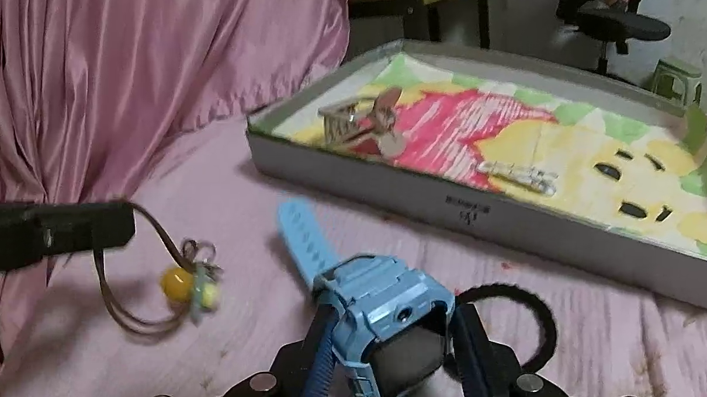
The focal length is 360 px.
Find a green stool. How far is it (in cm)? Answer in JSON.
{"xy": [669, 70], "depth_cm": 126.4}
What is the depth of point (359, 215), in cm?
21.1
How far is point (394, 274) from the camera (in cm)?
11.6
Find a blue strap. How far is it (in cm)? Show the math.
Location: (300, 230)
Edges: (288, 250), (321, 232)
Size in pixels = sqrt((321 - 288)**2 + (250 - 232)**2) = 38 px
Physical size ~ 1.8 cm
Distance = focal length * physical size / size in pixels = 360 * 1.8 / 38 = 17.1 cm
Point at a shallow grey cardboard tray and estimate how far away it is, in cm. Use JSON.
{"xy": [692, 278], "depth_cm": 13.3}
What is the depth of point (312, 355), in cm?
8.5
